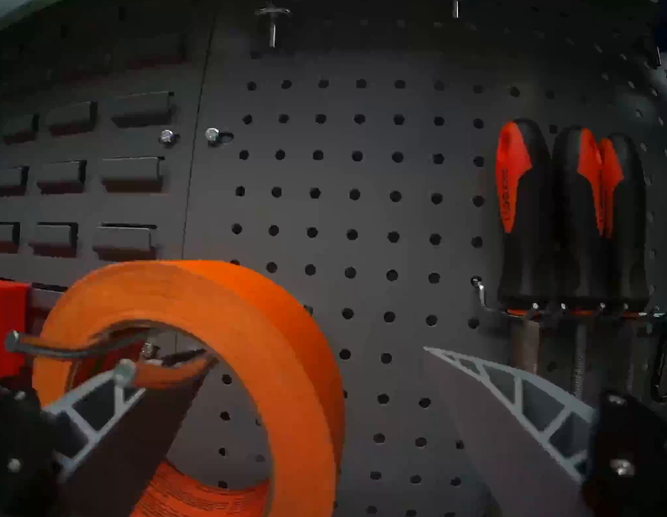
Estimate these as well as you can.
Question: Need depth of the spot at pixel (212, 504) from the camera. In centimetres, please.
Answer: 11.2cm

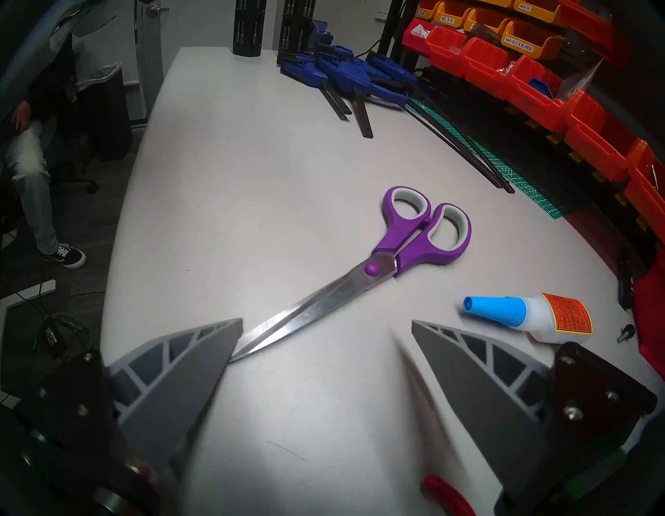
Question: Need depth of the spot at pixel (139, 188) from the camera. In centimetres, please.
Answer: 17.1cm

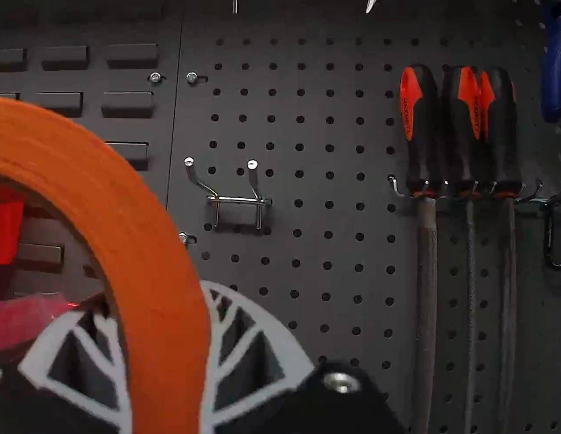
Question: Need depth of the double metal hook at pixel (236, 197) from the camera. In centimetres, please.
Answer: 37.8cm

